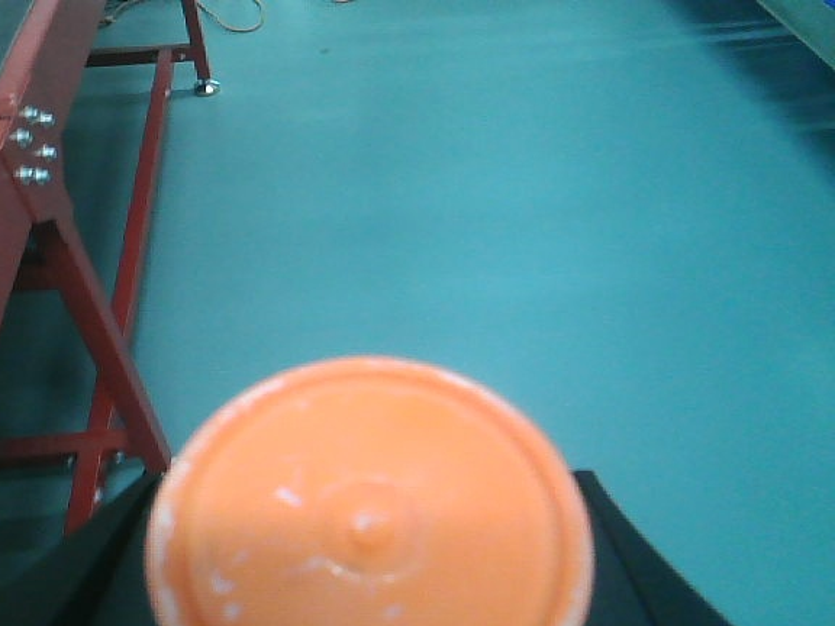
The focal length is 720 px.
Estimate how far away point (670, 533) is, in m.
1.200
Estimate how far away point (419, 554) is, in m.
0.097
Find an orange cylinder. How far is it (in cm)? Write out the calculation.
Location: (368, 529)
Edge pixels: (150, 526), (587, 526)
Span in the image = 587 − 150 = 437 px
Physical span ≈ 6.0 cm
Distance = focal length × physical span ÷ span in the image = 720 × 6.0 ÷ 437 = 9.9 cm
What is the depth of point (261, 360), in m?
1.460
